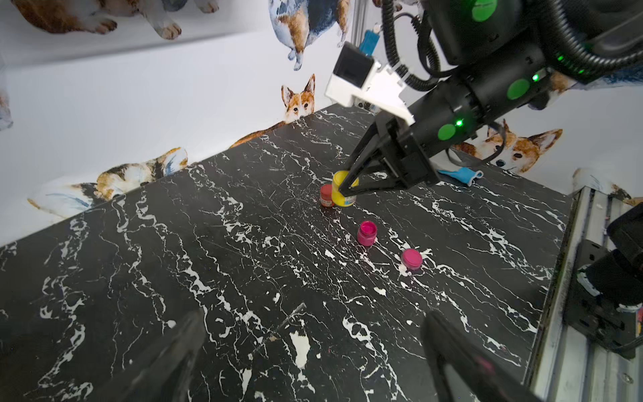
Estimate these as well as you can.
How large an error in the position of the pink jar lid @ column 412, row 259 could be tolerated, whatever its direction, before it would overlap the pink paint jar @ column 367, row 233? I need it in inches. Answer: 2.0
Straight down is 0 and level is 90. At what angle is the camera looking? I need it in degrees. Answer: 45
